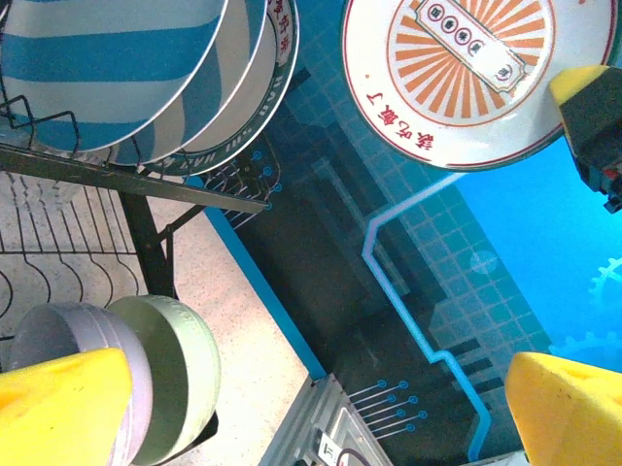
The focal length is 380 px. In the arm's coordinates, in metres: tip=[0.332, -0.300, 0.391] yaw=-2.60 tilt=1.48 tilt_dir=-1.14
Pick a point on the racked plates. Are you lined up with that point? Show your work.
Racked plates: pixel (98, 67)
Spot straight below the gripper: below the image
Error right in the image ≈ -0.114 m
Error up in the image ≈ 0.211 m
Image right, in the arm's axes = (cos(yaw), sin(yaw)) = (cos(-2.60), sin(-2.60)) = (-0.857, -0.516)
Image up, in the arm's axes = (-sin(yaw), cos(yaw)) = (0.516, -0.857)
Move = error right × image right + error up × image up = -0.114 × (-0.857, -0.516) + 0.211 × (0.516, -0.857) = (0.207, -0.122) m
New position = tip + move = (0.332, -0.300) + (0.207, -0.122) = (0.539, -0.422) m
Length of the move = √(0.207² + (-0.122)²) = 0.240 m
Lined up (within 0.02 m)? 0.240 ≥ 0.02, so no
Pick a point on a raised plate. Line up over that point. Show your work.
Raised plate: pixel (466, 67)
Spot straight below the gripper: below the image
Error right in the image ≈ 0.061 m
Error up in the image ≈ 0.264 m
Image right, in the arm's axes = (cos(yaw), sin(yaw)) = (cos(-2.60), sin(-2.60)) = (-0.857, -0.516)
Image up, in the arm's axes = (-sin(yaw), cos(yaw)) = (0.516, -0.857)
Move = error right × image right + error up × image up = 0.061 × (-0.857, -0.516) + 0.264 × (0.516, -0.857) = (0.084, -0.258) m
New position = tip + move = (0.332, -0.300) + (0.084, -0.258) = (0.416, -0.558) m
Length of the move = √(0.084² + (-0.258)²) = 0.271 m
Lined up before moving (within 0.02 m)? 0.271 ≥ 0.02, so no
